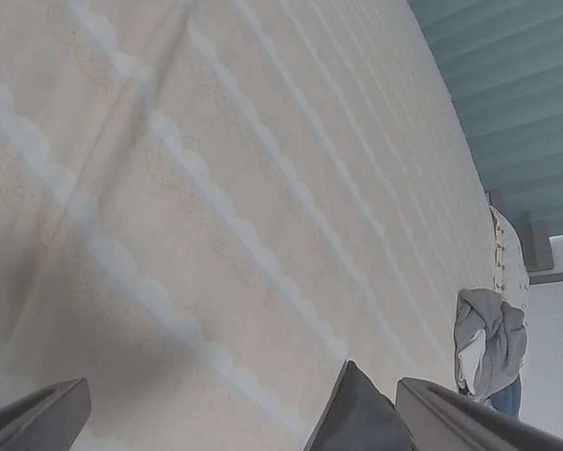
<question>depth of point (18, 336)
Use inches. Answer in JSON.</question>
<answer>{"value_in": 4.3}</answer>
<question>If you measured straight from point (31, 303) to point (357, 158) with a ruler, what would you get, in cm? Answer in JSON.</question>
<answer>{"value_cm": 34.2}</answer>
